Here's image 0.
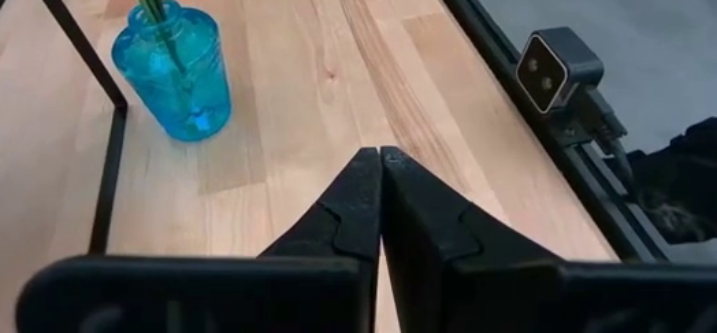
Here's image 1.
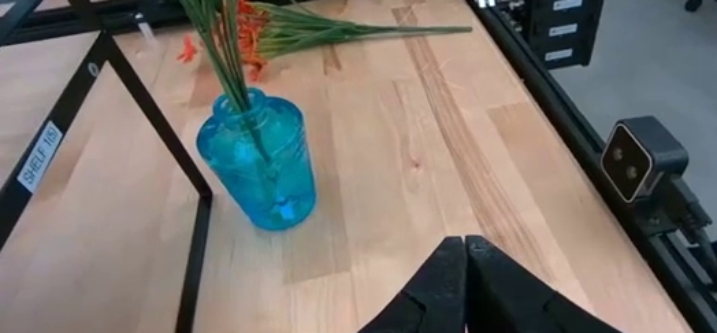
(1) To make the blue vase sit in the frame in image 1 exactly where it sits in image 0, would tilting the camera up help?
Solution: no
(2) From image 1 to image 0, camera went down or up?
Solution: down
